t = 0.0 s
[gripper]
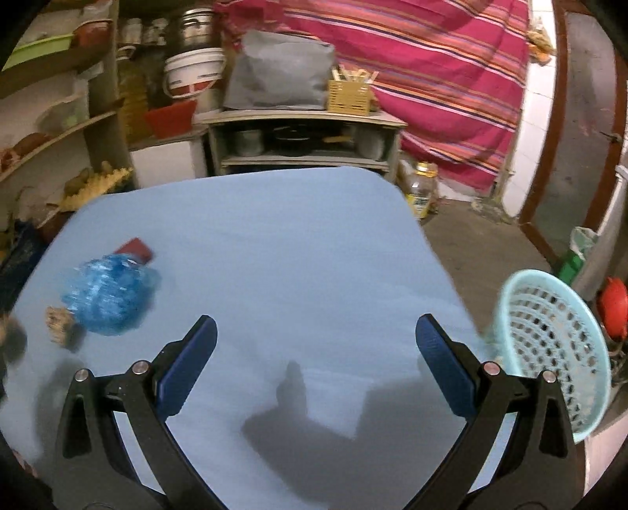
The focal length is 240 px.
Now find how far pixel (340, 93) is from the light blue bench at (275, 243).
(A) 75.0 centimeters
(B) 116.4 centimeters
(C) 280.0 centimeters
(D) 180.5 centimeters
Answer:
(A) 75.0 centimeters
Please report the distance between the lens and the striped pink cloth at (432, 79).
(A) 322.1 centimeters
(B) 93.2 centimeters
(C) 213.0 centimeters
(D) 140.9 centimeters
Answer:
(B) 93.2 centimeters
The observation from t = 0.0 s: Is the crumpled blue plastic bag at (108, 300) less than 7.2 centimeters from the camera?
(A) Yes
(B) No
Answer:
(B) No
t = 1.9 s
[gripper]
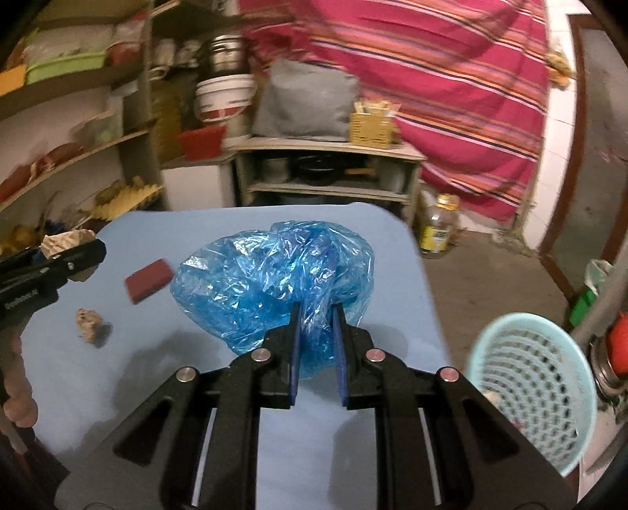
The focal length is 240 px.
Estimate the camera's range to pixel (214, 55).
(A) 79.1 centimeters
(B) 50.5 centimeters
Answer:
(A) 79.1 centimeters
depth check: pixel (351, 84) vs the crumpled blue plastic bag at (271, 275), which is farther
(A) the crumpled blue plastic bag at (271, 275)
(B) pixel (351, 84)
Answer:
(B) pixel (351, 84)
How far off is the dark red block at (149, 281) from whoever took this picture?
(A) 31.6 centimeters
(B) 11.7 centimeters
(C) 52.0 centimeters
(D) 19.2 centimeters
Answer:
(A) 31.6 centimeters
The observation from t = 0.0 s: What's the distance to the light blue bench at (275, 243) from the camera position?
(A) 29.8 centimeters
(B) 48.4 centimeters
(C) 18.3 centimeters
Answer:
(A) 29.8 centimeters
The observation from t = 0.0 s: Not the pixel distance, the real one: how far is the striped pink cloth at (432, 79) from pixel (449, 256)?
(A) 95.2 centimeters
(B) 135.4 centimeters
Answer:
(A) 95.2 centimeters
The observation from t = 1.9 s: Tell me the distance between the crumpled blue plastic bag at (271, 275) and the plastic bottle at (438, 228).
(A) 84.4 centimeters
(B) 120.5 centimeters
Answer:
(B) 120.5 centimeters
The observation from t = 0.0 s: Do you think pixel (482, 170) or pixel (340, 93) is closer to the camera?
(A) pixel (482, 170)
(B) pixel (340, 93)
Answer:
(B) pixel (340, 93)
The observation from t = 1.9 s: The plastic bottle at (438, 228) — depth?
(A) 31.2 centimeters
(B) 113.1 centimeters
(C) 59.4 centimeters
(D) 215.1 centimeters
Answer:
(B) 113.1 centimeters
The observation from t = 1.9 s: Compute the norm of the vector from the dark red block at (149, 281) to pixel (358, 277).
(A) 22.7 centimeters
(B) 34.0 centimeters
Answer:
(B) 34.0 centimeters
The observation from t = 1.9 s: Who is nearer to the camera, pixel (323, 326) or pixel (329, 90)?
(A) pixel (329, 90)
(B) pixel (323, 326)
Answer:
(B) pixel (323, 326)
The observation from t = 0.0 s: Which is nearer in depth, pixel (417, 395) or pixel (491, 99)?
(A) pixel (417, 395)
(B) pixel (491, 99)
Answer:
(A) pixel (417, 395)
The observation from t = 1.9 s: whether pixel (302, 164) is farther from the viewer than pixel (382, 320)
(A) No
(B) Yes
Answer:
(B) Yes
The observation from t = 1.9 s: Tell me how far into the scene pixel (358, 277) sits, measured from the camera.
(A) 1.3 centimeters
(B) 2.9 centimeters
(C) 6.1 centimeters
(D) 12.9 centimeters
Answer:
(D) 12.9 centimeters
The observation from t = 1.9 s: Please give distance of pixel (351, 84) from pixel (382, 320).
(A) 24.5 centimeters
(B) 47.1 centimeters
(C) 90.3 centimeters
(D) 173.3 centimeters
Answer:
(C) 90.3 centimeters
